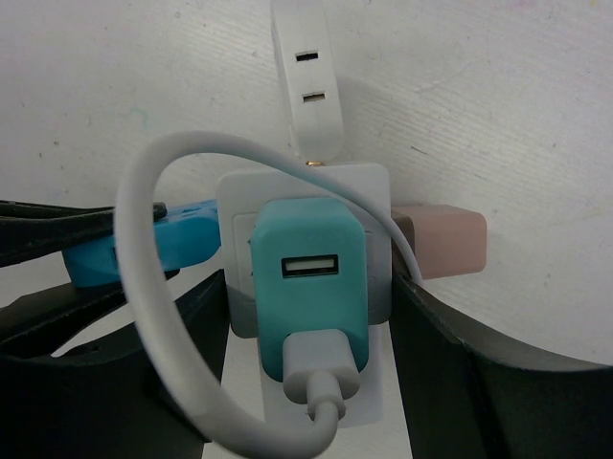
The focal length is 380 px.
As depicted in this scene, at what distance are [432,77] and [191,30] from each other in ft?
0.453

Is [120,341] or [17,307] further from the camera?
[17,307]

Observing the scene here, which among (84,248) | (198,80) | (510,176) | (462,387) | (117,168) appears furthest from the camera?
(117,168)

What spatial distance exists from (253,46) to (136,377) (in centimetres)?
19.1

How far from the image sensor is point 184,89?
0.725 feet

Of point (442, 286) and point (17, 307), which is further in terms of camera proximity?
point (442, 286)

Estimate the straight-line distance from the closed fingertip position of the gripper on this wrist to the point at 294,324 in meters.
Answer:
0.047

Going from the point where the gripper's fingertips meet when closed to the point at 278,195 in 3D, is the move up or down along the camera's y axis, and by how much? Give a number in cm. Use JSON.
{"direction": "up", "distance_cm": 3.1}

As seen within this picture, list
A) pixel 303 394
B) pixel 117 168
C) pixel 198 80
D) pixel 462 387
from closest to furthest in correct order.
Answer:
pixel 462 387 → pixel 303 394 → pixel 198 80 → pixel 117 168

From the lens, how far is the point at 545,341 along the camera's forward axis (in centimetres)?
20.6

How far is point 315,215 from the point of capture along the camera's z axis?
10.2 centimetres

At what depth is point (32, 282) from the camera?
0.882 ft

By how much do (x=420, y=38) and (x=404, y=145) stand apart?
0.054 m

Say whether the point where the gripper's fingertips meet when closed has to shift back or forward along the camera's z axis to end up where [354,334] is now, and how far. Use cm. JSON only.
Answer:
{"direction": "back", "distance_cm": 4.4}

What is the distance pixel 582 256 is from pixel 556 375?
0.612 feet

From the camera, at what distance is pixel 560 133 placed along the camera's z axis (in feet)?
0.612

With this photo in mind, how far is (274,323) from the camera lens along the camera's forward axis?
10.3 cm

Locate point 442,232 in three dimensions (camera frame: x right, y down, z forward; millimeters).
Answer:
(51, -1, 149)

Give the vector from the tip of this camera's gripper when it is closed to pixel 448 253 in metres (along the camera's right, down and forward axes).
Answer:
(0.055, -0.011, 0.002)

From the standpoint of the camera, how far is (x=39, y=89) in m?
0.240

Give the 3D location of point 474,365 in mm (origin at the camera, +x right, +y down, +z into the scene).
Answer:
(28, 23, 66)

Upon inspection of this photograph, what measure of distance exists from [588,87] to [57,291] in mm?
248

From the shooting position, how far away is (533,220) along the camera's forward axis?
0.196 m

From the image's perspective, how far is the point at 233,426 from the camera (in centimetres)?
6.0

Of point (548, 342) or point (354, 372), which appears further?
point (548, 342)

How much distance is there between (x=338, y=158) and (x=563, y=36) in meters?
0.123

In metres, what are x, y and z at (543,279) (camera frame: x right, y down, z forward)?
(0.123, 0.024, 0.200)
